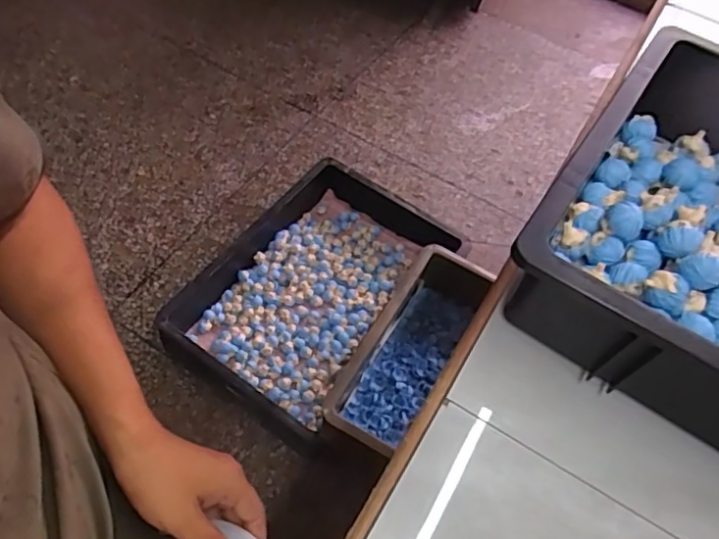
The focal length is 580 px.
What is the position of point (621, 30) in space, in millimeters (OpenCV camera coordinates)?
(845, -777, 2023)

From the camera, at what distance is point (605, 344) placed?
0.39 meters

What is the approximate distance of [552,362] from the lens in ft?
1.43

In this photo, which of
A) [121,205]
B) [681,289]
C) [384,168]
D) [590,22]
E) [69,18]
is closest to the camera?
[681,289]

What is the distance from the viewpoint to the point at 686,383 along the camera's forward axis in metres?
0.37

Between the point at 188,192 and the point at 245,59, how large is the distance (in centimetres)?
50.5

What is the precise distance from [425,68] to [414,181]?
1.442 ft

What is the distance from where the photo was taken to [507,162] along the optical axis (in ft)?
5.24

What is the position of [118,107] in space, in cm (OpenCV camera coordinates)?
(-64.6, -43.2, 151.5)

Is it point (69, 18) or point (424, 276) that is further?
point (69, 18)

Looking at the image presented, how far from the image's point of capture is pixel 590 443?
404mm

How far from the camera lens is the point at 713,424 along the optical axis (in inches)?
15.54

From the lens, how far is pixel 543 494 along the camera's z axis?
0.38 metres

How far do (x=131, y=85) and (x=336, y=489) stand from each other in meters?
1.18

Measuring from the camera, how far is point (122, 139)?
4.772 ft

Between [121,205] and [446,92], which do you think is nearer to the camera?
[121,205]

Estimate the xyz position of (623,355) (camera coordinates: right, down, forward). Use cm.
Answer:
(16.8, 5.6, 38.8)

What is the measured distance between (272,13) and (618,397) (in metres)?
1.70

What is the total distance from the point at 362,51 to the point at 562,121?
2.010 feet

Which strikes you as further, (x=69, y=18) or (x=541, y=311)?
(x=69, y=18)

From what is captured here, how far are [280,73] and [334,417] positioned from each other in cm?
112.8

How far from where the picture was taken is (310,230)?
1.34 meters

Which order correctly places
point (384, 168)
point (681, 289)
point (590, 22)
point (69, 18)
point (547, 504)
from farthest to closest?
1. point (590, 22)
2. point (69, 18)
3. point (384, 168)
4. point (681, 289)
5. point (547, 504)
